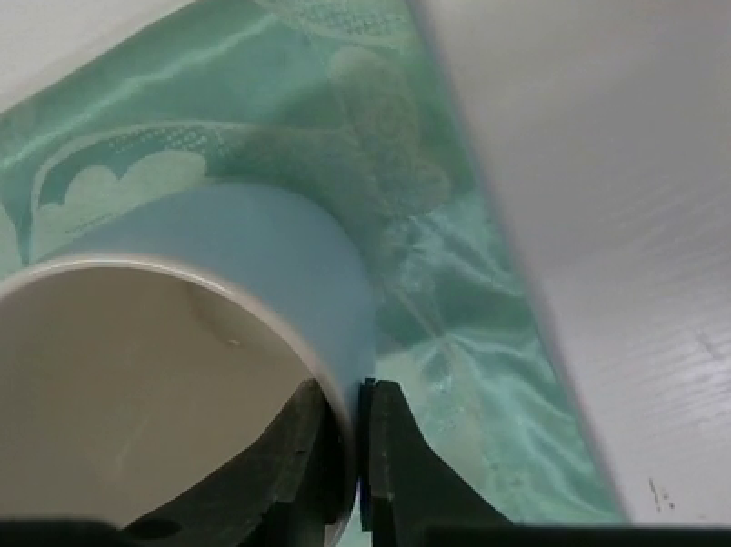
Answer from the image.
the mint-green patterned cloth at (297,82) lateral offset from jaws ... left: 0.019 m
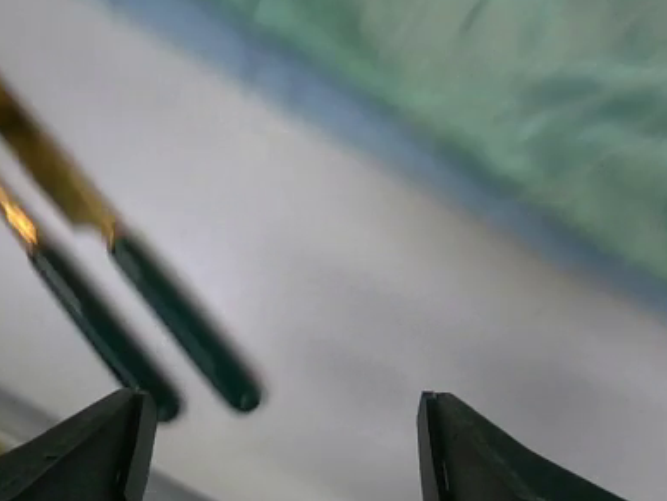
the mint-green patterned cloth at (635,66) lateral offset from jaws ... right: 0.107 m
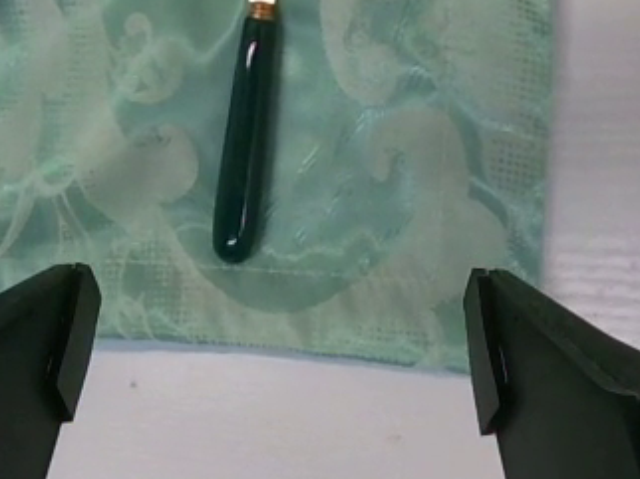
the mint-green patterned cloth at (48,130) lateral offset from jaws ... left: 0.080 m
